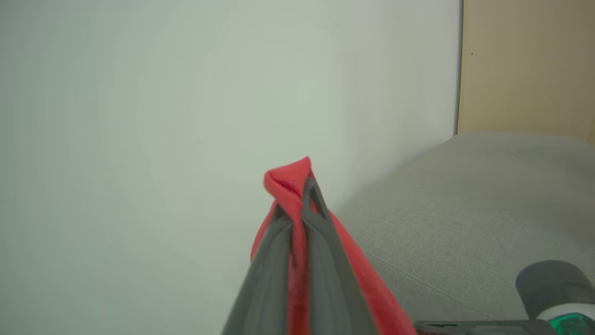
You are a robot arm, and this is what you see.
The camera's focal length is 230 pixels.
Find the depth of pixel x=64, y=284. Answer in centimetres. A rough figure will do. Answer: About 39 centimetres
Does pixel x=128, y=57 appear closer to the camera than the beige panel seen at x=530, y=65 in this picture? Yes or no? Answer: Yes
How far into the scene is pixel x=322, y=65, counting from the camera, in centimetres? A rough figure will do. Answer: About 67 centimetres
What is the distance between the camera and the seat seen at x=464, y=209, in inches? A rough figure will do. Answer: About 21 inches
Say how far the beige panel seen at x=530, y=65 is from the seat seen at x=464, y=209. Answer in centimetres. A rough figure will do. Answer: About 89 centimetres
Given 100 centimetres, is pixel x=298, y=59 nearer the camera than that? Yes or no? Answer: Yes
